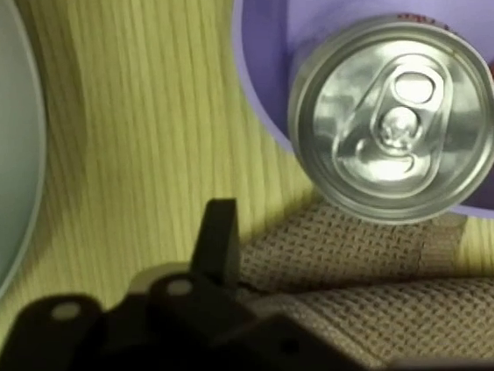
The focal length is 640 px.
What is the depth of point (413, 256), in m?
0.28
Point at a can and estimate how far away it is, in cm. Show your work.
Location: (395, 125)
Edge pixels: (358, 21), (431, 216)
Size in the image = sqrt((431 - 358)^2 + (216 - 21)^2) = 208 px
Real size: about 5.8 cm
Distance from the camera = focal length * real size / size in the image = 640 * 5.8 / 208 = 17.8 cm
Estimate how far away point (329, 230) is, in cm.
27.7
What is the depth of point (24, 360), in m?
0.10
